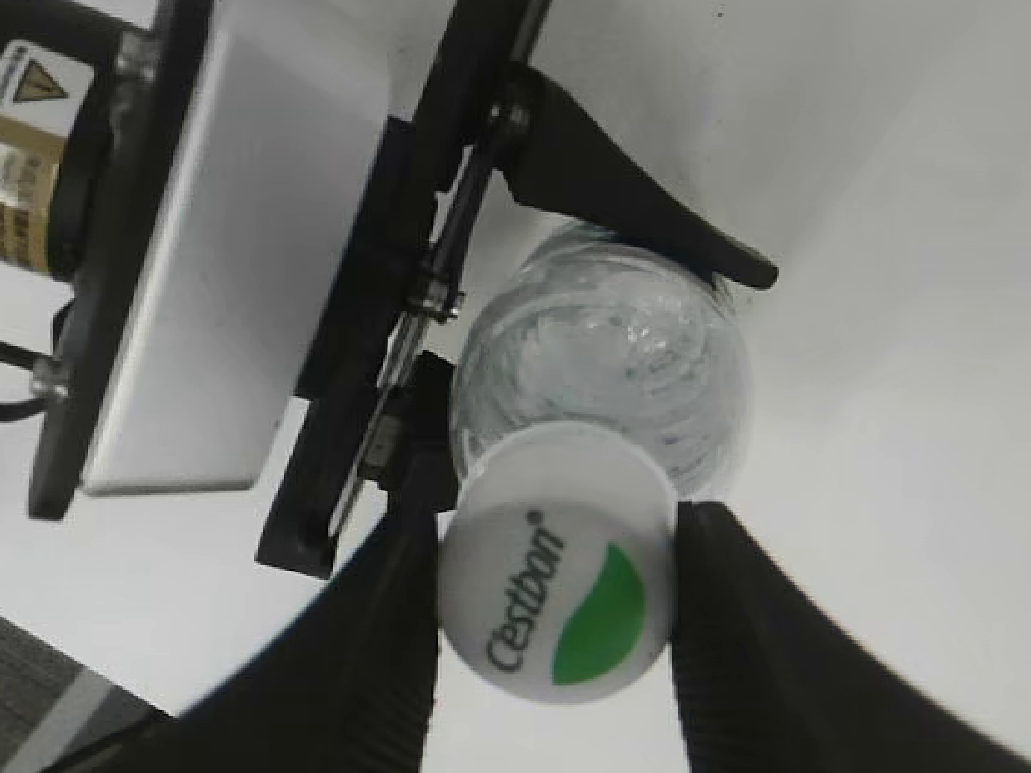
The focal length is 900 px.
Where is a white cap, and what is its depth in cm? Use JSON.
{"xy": [558, 589], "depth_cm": 11.6}
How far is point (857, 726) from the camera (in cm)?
7.1
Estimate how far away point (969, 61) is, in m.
0.271
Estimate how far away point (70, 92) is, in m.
0.158
